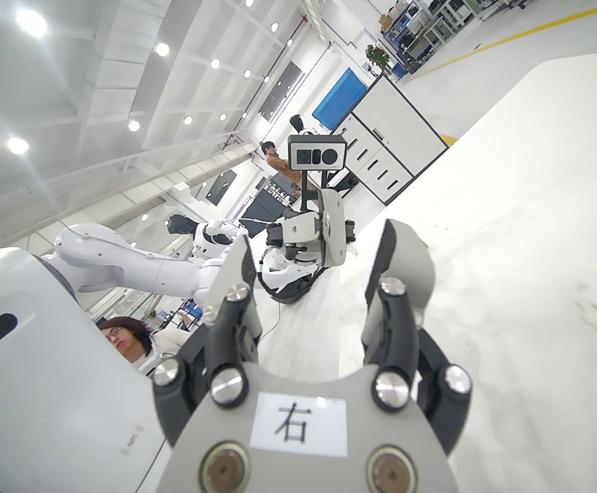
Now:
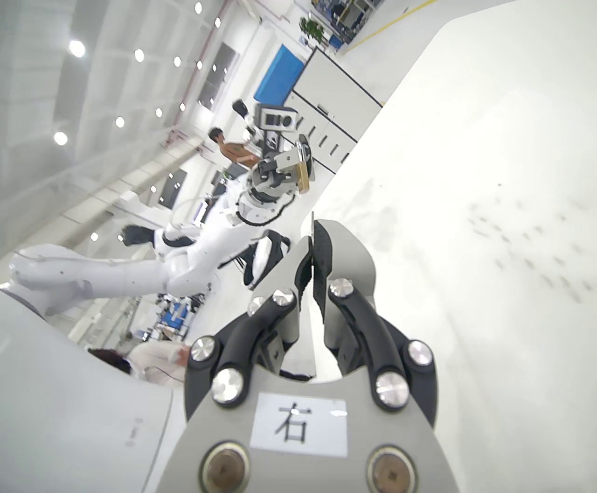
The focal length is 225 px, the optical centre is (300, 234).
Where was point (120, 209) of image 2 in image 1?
[171, 197]
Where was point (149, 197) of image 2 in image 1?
[199, 191]
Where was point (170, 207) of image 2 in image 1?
[216, 203]
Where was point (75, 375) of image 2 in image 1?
[89, 360]
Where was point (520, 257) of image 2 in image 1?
out of view
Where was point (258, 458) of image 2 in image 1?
on the gripper
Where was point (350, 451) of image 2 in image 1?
on the gripper
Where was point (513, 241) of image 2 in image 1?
out of view
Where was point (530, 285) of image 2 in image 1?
out of view
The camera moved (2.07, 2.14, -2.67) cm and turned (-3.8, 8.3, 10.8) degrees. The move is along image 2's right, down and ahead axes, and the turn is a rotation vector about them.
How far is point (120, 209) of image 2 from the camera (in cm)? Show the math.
In image 1: (171, 197)
Lens distortion: too large to triangulate
Depth by eye ≈ 605.8 cm
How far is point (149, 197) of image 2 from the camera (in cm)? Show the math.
In image 1: (199, 191)
Lens distortion: small
With the camera's turn undone = (199, 191) rotated by (3.8, -8.3, -10.8) degrees = (147, 196)
Disparity in x = 147 − 149 = -2 px, too small to triangulate
Depth by eye ≈ 697.2 cm
